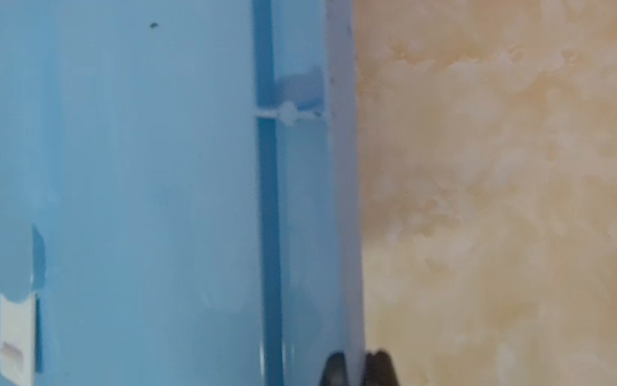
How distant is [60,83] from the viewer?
0.145 meters

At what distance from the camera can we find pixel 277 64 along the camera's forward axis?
100mm

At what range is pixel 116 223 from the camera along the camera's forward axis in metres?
0.140

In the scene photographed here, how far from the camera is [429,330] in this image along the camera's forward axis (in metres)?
0.275

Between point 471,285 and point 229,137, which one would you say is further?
point 471,285

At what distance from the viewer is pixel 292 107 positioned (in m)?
0.097

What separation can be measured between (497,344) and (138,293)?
0.652ft

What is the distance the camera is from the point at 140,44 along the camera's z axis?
0.407ft

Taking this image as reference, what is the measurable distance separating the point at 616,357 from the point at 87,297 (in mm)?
249

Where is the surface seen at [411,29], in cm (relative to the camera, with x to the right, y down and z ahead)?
(5.8, -8.5, 26.5)

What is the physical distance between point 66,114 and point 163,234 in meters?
0.046

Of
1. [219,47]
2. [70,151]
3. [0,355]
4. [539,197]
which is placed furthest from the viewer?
[539,197]

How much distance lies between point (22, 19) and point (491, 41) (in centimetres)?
21.6

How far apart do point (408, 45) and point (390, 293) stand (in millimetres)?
126

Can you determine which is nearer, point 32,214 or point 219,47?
point 219,47

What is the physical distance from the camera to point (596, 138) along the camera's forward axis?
254 millimetres

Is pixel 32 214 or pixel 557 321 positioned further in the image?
pixel 557 321

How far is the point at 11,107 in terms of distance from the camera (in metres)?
0.161

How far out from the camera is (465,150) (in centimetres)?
26.5

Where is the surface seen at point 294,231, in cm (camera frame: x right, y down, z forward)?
(-0.2, 0.6, 10.4)

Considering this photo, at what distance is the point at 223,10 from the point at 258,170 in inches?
1.31

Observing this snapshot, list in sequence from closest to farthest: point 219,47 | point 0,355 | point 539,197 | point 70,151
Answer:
point 219,47 → point 70,151 → point 0,355 → point 539,197

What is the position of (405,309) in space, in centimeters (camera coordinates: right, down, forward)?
(5.3, 5.5, 27.6)
